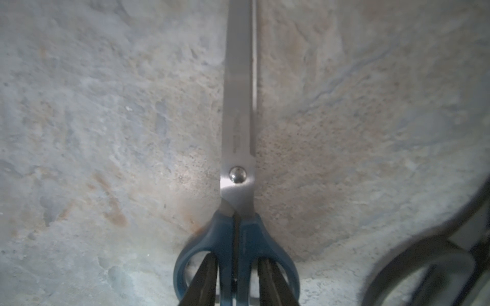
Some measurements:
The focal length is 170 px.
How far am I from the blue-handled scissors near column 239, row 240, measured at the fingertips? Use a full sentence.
The distance from the fingertips to the blue-handled scissors near column 239, row 240 is 2.0 cm.
